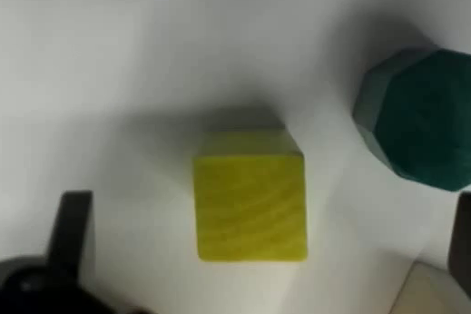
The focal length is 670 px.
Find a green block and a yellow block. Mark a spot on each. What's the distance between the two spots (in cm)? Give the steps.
Green block: at (440, 112), depth ≈ 18.3 cm
Yellow block: at (250, 162), depth ≈ 18.5 cm
Offset across the image ≈ 5.3 cm
Depth offset = 18.5 - 18.3 = 0.2 cm
Total distance = √(offset across the image² + depth offset²) = √(5.3² + 0.2²) = 5.3 cm
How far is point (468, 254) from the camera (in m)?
0.15
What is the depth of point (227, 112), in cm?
23.3
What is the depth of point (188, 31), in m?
0.23
